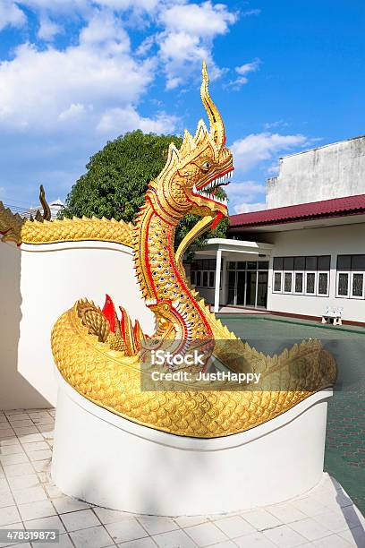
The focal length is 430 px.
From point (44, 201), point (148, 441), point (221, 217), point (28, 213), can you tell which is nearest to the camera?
point (148, 441)

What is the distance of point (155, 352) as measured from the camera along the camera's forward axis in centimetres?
340

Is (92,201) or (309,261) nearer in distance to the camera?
(92,201)

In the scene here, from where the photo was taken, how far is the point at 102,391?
2699mm

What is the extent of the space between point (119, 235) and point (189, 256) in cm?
1185

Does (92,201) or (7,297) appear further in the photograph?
(92,201)

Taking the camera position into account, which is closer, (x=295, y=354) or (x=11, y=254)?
(x=295, y=354)

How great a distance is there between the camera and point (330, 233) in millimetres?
15812

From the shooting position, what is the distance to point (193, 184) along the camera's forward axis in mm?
3592

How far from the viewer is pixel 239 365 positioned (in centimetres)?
355

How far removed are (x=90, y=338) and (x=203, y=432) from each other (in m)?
1.09

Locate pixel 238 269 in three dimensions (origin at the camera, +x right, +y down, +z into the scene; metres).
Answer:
(2.75, -0.24, 20.94)

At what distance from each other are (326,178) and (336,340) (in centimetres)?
1155

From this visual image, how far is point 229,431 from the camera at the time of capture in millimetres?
2656

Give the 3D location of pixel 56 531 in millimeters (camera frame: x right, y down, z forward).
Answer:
(-728, 1489, 2469)

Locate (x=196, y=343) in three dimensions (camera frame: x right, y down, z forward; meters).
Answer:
(0.11, 0.57, 3.49)

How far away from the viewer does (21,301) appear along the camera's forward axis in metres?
4.79

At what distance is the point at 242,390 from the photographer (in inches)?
109

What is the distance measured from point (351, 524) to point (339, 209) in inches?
480

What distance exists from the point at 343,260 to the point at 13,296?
13094 mm

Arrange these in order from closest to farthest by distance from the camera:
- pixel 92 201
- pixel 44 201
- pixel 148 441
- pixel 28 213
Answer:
pixel 148 441 → pixel 44 201 → pixel 28 213 → pixel 92 201

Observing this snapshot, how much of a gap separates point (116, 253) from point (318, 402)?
2942 millimetres

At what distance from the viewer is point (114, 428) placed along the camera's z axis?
106 inches
